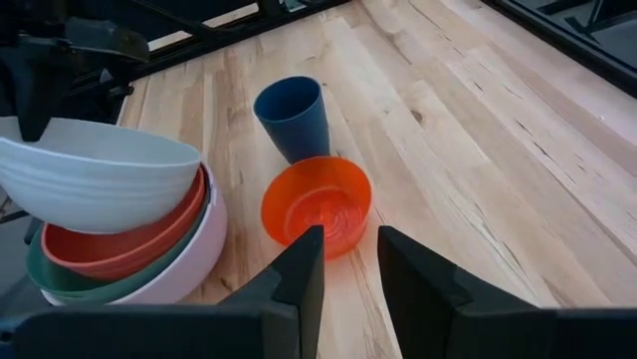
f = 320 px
Along the gripper's pointing direction, would the small white bowl at 95,171 lie beyond a 20 centimetres advance?
(A) No (B) Yes
A
Is the small white bowl at 95,171 to the gripper's left or to its right?
(A) right (B) left
B
